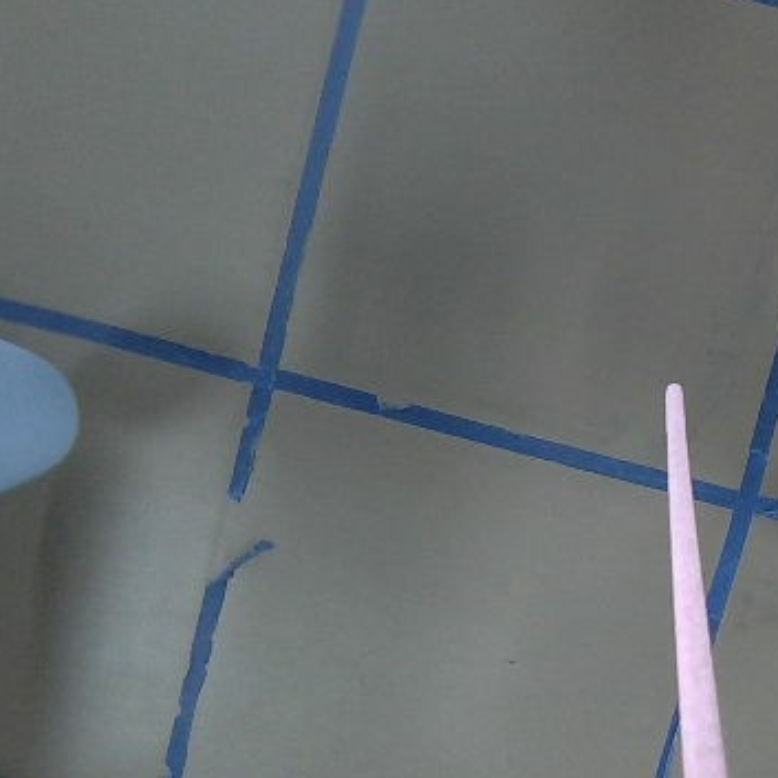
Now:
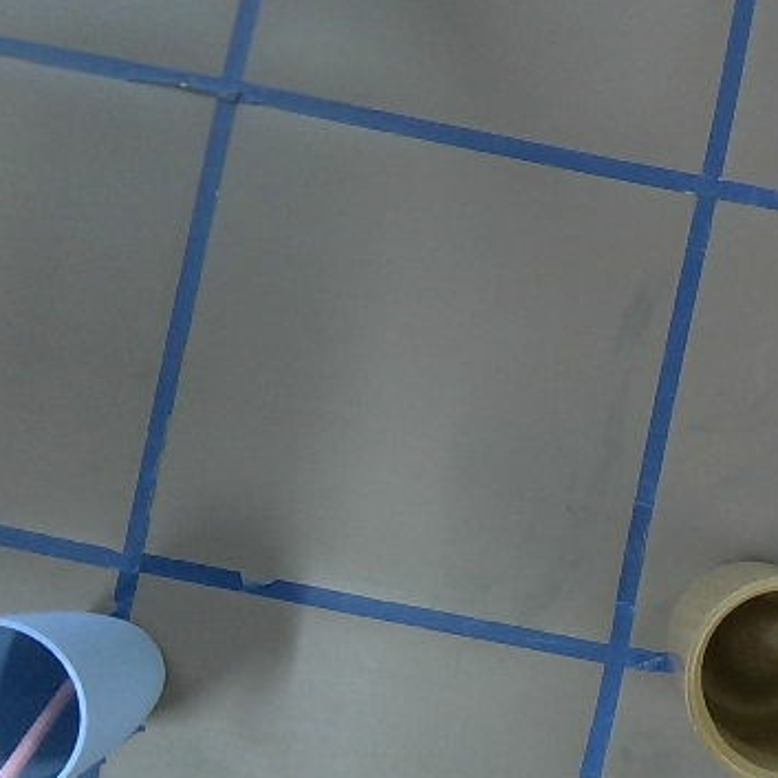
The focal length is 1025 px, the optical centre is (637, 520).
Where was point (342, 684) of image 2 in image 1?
[473, 513]
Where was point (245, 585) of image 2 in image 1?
[381, 408]
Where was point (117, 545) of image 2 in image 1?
[252, 359]
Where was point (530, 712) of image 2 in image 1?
[657, 553]
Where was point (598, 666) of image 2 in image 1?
[726, 512]
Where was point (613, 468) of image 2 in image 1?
[758, 314]
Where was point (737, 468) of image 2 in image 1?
out of view
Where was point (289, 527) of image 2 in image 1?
[427, 353]
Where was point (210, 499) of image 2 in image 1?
[348, 318]
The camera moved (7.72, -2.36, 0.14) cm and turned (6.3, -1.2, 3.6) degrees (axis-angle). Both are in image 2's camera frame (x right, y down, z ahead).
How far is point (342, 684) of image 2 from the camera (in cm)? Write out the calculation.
Same point in image 1: (473, 513)
Lens distortion: small
With the camera's turn undone = (473, 513) rotated by (-6.3, 1.2, -3.6) degrees = (497, 636)
Parallax in x = 497 - 342 = 155 px
Pixels from centre = 497 - 637 = -140 px
Depth = (focal length × move right - pixels from centre × move ahead) / parallax = (1025 × 7.72 - (-140) × 0.14) / 155 = (7913 - (-19.6)) / 155 = 7932.6 / 155 = 51.2 cm
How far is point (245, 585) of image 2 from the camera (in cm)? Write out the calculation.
Same point in image 1: (381, 408)
Lens distortion: small
With the camera's turn undone = (381, 408) rotated by (-6.3, 1.2, -3.6) degrees = (402, 537)
Parallax in x = 402 - 245 = 157 px
Pixels from centre = 402 - 637 = -235 px
Depth = (focal length × move right - pixels from centre × move ahead) / parallax = (1025 × 7.72 - (-235) × 0.14) / 157 = (7913 - (-32.9)) / 157 = 7945.9 / 157 = 50.6 cm
